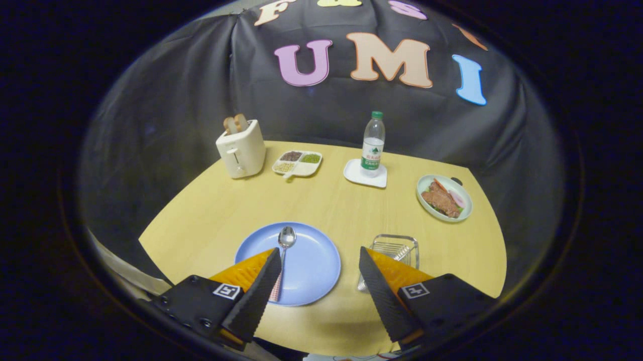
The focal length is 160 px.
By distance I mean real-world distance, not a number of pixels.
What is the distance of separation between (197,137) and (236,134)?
0.521 meters

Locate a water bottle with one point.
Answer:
(373, 145)

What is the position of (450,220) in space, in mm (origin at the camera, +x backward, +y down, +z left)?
(-321, 97, -320)

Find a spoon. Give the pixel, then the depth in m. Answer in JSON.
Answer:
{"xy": [285, 238], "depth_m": 0.336}

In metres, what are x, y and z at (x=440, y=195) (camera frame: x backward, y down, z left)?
(-0.376, 0.026, -0.321)

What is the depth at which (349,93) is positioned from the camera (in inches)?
22.51

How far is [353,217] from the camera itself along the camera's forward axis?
1.286ft

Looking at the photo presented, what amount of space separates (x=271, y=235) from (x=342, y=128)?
1.975 ft

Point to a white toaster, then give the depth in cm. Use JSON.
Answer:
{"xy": [240, 148], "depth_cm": 45.6}

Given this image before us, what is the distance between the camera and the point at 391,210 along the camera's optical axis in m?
0.401

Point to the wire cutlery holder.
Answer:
[398,245]

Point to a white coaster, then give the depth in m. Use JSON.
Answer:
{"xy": [357, 176], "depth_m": 0.518}

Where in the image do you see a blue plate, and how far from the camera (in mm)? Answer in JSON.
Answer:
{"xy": [314, 278], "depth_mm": 267}

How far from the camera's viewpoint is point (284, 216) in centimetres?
40.3

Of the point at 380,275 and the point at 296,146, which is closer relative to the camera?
the point at 380,275

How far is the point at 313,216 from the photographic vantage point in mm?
399

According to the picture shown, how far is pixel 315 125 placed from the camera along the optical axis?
73.9 centimetres

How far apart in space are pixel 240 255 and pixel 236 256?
0.038 feet

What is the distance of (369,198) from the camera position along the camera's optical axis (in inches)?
17.36

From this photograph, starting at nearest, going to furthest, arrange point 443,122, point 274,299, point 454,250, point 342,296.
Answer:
point 274,299 < point 342,296 < point 454,250 < point 443,122

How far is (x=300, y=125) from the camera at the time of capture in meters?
0.758

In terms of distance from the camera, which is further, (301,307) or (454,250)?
(454,250)

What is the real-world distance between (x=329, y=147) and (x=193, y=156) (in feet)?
2.639
